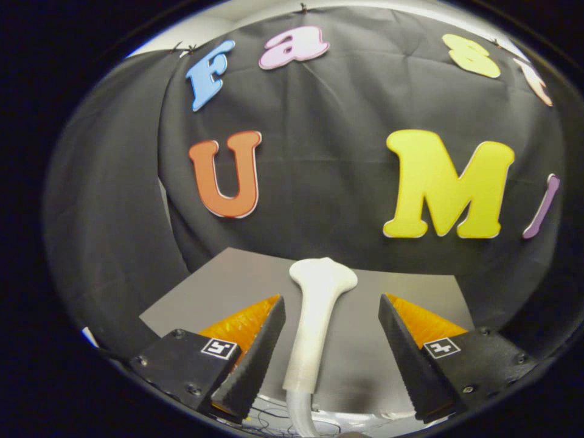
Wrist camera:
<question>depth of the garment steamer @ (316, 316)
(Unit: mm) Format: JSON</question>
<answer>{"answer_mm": 197}</answer>
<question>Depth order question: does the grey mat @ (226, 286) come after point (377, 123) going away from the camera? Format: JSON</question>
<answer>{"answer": false}</answer>
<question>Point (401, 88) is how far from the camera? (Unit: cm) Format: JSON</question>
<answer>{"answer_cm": 30.7}</answer>
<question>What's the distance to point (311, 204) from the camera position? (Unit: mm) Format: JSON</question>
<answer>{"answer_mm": 500}</answer>
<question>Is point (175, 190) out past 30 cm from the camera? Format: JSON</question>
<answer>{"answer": true}</answer>
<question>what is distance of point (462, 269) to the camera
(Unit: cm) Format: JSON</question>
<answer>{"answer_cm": 37.6}</answer>
